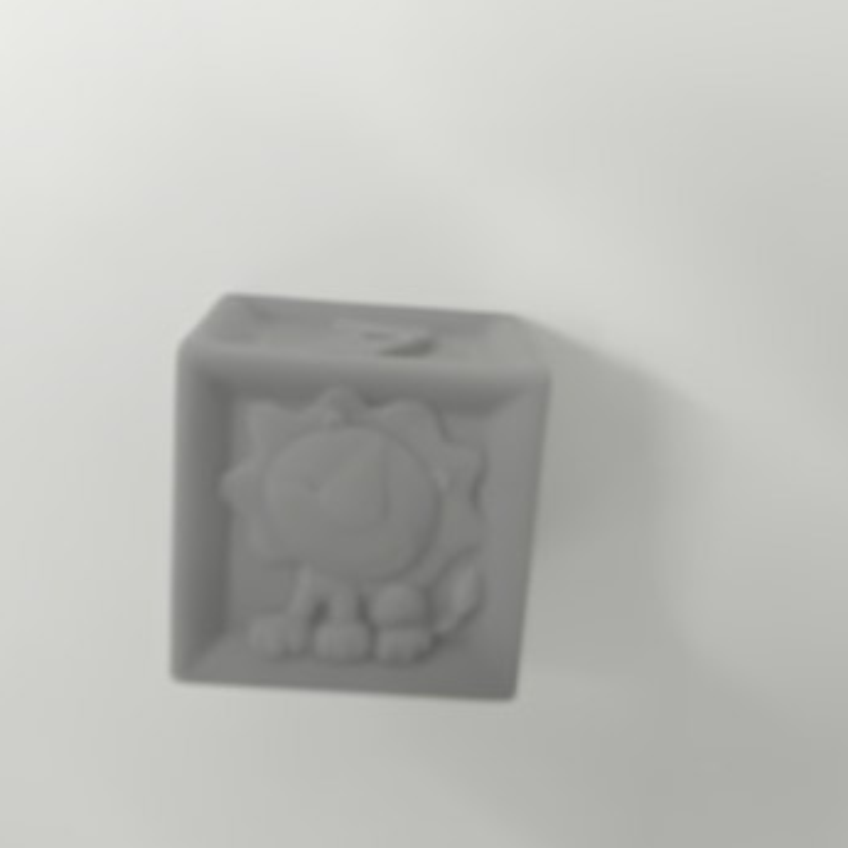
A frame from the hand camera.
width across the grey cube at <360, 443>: 5.3 centimeters
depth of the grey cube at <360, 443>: 18.4 centimeters
